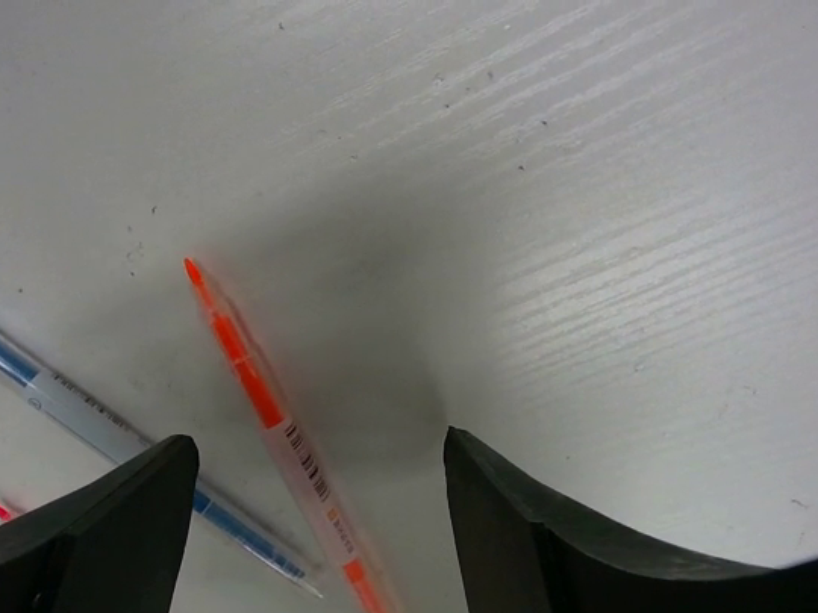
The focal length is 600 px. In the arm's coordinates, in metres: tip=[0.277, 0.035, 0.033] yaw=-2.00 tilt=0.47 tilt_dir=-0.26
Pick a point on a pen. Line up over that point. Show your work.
Pen: at (285, 439)
Spot straight below the gripper: (324, 425)
Gap right in the picture ~ -0.010 m
Gap up in the picture ~ -0.003 m
Picture right, in the arm's axes = (cos(yaw), sin(yaw)) = (cos(-2.00), sin(-2.00)) = (-0.416, -0.909)
Picture up, in the arm's axes = (-sin(yaw), cos(yaw)) = (0.909, -0.416)
Move = gap right * picture right + gap up * picture up = -0.010 * (-0.416, -0.909) + (-0.003) * (0.909, -0.416) = (0.001, 0.010) m
Goal = tip + move = (0.277, 0.035) + (0.001, 0.010) = (0.278, 0.045) m
Length of the move = sqrt(0.001**2 + 0.010**2) = 0.010 m
Already lined up (within 0.02 m)? 0.010 < 0.02, so yes
